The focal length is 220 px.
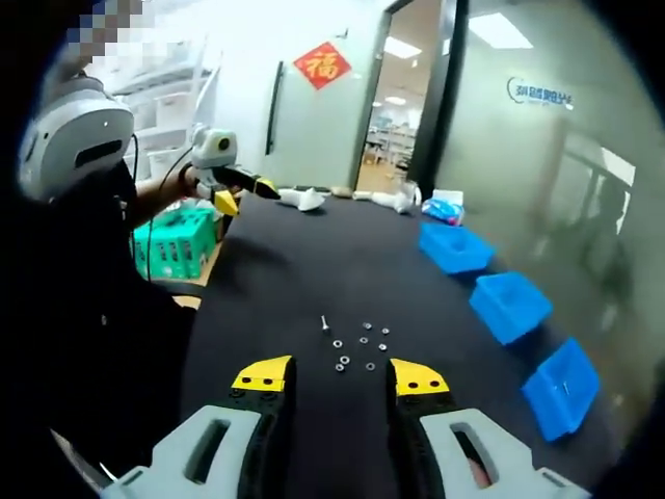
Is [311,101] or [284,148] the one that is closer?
[311,101]

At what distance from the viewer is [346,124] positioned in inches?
59.77

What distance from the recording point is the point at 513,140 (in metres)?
0.432

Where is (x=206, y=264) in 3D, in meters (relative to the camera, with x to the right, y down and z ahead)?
(-0.990, 0.054, 1.384)

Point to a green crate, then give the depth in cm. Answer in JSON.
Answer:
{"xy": [175, 241], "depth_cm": 107.4}

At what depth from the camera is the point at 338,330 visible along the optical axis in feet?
0.842

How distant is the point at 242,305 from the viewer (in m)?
0.258

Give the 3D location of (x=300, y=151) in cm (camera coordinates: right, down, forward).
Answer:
(-33.6, -85.3, 160.9)

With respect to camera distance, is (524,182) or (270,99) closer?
(524,182)

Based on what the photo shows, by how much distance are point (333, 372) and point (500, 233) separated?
0.611 metres

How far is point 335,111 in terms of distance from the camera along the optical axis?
4.750 ft

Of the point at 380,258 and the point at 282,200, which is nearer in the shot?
the point at 380,258

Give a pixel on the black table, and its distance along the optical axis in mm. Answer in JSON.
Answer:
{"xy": [312, 260], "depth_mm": 369}

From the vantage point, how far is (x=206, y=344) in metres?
0.197

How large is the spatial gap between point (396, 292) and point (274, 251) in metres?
0.216

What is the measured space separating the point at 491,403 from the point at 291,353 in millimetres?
251

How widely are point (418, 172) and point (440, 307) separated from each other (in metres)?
0.707

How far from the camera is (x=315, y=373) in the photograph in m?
0.202

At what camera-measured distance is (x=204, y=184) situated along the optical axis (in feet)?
0.882
